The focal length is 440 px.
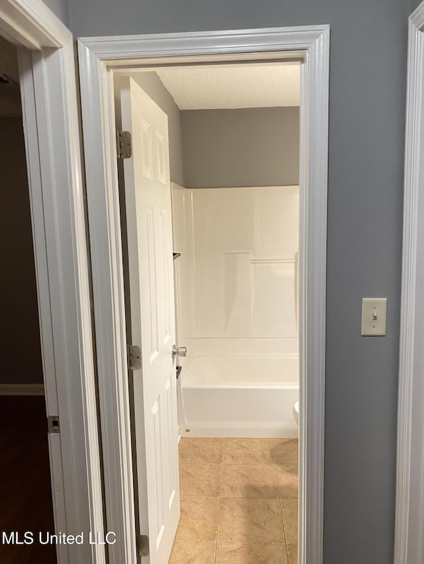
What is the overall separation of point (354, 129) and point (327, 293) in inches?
20.2

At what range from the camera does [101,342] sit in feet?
4.75

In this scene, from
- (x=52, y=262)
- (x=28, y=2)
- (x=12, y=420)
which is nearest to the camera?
(x=28, y=2)

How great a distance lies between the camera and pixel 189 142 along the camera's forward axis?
3846mm

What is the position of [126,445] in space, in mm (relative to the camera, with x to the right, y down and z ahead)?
(-298, 571, 1541)

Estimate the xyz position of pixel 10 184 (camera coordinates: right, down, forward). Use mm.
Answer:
(-1807, -875, 3988)

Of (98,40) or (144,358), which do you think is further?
(144,358)

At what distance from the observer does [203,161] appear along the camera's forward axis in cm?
387

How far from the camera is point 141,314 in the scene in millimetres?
1665

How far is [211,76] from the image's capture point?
2832mm

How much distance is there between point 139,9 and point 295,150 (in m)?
2.64

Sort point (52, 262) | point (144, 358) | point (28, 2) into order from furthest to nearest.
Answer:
point (144, 358) > point (52, 262) > point (28, 2)

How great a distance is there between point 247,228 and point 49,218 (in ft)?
8.87

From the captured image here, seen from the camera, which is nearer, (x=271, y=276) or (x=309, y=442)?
(x=309, y=442)

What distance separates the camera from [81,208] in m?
1.37

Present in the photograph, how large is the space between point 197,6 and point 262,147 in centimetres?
255

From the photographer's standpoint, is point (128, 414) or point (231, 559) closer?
point (128, 414)

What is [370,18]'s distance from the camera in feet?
4.33

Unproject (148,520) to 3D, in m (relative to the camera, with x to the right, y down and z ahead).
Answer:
(-0.25, 0.94, 1.75)

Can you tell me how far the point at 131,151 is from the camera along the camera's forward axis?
5.18 feet

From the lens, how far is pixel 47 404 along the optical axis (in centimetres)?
141

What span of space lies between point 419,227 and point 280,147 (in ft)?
8.80

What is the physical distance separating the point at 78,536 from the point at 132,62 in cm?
153
